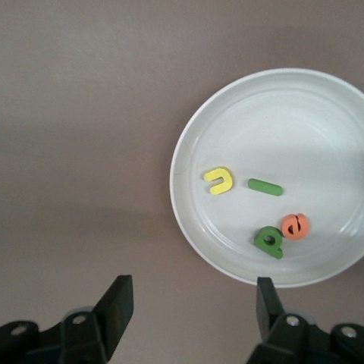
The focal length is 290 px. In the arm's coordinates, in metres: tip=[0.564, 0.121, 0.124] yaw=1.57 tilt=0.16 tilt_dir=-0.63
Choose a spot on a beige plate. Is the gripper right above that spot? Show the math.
Beige plate: pixel (335, 136)
Where the gripper would land: (215, 212)
Offset right in the image ≈ 0.108 m
Offset up in the image ≈ 0.073 m
Image right, in the arm's axes = (cos(yaw), sin(yaw)) = (cos(1.57), sin(1.57)) = (0.001, 1.000)
Image up, in the arm's axes = (-sin(yaw), cos(yaw)) = (-1.000, 0.001)
Move = offset right × image right + offset up × image up = 0.108 × (0.001, 1.000) + 0.073 × (-1.000, 0.001) = (-0.073, 0.108) m
New position = tip + move = (0.564, 0.121) + (-0.073, 0.108) = (0.491, 0.229) m
Distance to move = √((-0.073)² + 0.108²) = 0.130 m
Lined up (within 0.02 m)? 0.130 ≥ 0.02, so no
